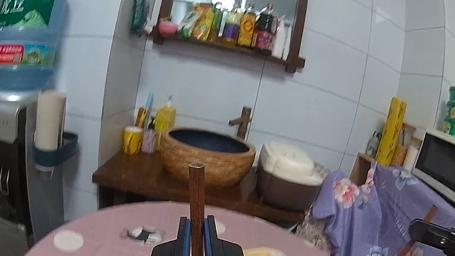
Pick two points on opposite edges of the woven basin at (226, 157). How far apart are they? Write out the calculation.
Actual size: about 34.1 cm
Edge pixels: (160, 150), (252, 164)
Apparent size = sqrt((252 - 160)^2 + (164 - 150)^2) = 93 px
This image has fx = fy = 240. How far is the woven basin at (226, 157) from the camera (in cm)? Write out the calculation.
Distance = focal length * actual size / apparent size = 240 * 34.1 / 93 = 88.0 cm
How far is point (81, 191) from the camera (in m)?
0.92
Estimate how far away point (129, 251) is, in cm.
49.9
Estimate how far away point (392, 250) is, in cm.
74.2
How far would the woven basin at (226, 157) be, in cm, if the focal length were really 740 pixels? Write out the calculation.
Distance = focal length * actual size / apparent size = 740 * 34.1 / 93 = 271.3 cm
